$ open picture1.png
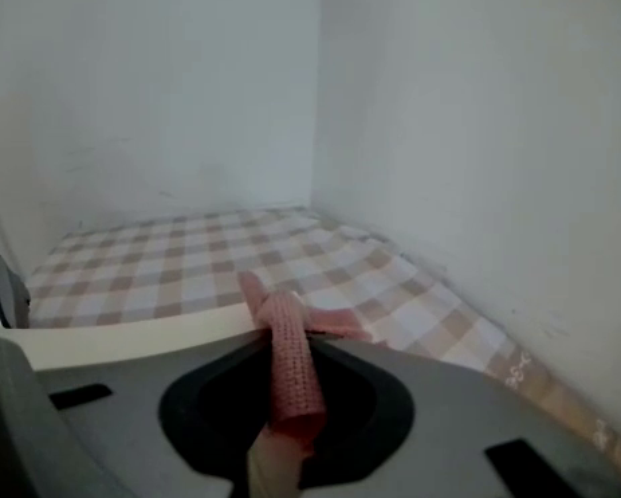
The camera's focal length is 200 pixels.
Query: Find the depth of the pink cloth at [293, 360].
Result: 3.3 in
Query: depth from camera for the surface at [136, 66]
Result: 9.5 in
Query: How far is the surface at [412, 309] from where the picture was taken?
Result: 9.3 in
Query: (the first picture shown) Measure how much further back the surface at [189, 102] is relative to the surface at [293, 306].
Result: 9.2 in
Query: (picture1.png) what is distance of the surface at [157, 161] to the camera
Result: 14.7 in
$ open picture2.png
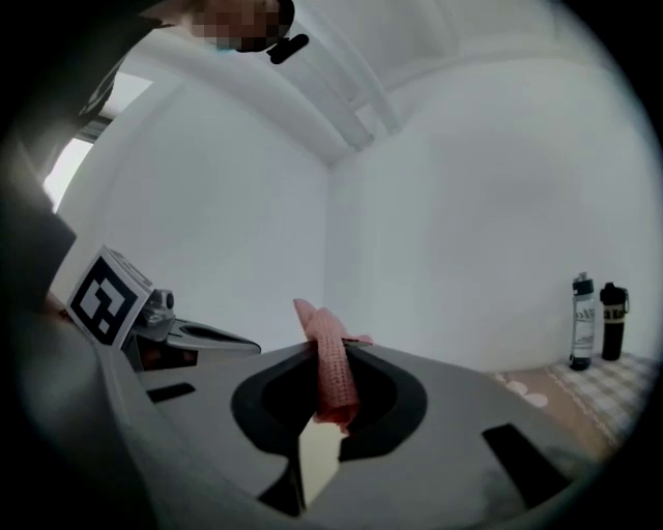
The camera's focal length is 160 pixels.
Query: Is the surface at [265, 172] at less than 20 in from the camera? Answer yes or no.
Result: no
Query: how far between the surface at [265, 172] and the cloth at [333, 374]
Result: 31.5 in
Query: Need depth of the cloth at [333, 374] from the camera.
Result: 2.9 in
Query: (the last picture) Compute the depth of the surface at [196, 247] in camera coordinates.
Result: 16.3 in
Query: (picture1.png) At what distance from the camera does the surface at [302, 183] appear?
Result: 22.8 in
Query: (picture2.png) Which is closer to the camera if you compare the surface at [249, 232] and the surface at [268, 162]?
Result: the surface at [249, 232]
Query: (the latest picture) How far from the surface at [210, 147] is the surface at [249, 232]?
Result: 15.2 in
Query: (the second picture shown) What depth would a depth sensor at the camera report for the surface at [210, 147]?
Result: 17.2 in
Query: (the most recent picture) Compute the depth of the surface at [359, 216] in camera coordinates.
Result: 29.9 in
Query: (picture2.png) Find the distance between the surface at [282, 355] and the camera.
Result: 2.9 in
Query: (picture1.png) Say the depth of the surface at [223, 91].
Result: 14.4 in
